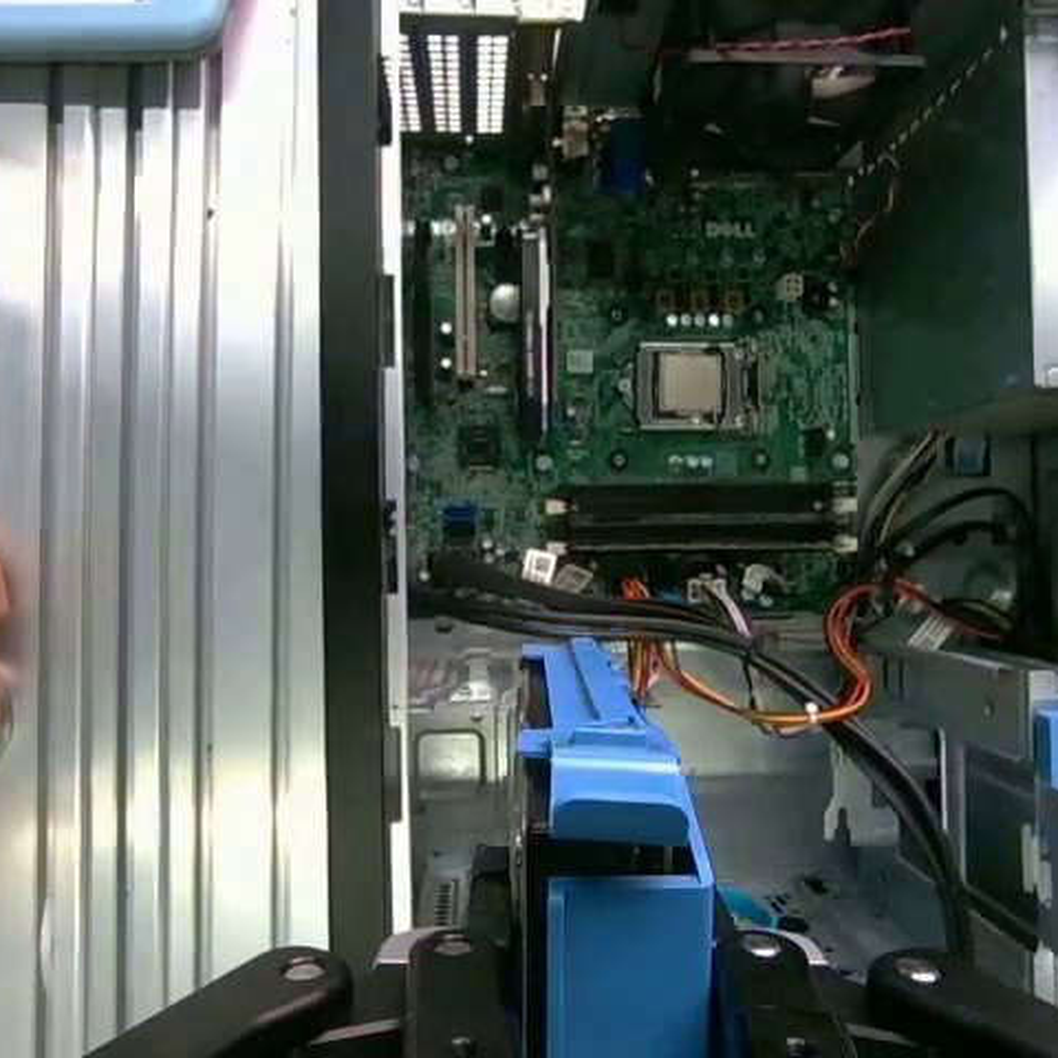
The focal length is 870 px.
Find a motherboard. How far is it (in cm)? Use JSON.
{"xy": [631, 391], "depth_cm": 45.0}
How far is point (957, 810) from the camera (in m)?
0.364
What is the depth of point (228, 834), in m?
0.449
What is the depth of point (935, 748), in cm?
38.6
